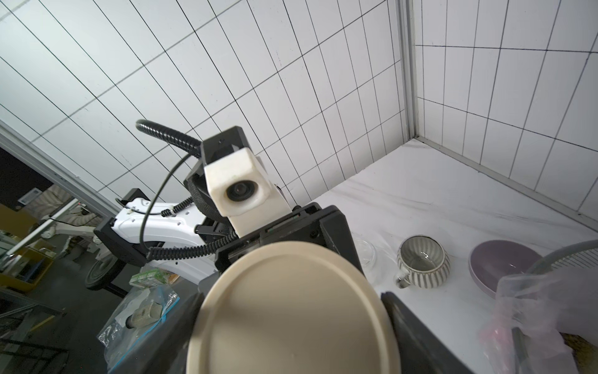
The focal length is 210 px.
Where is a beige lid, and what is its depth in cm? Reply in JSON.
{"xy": [293, 313], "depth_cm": 8.4}
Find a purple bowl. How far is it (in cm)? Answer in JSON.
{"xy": [499, 259], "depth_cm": 43.2}
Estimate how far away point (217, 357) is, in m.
0.078
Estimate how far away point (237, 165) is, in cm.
12.3
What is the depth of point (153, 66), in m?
0.508
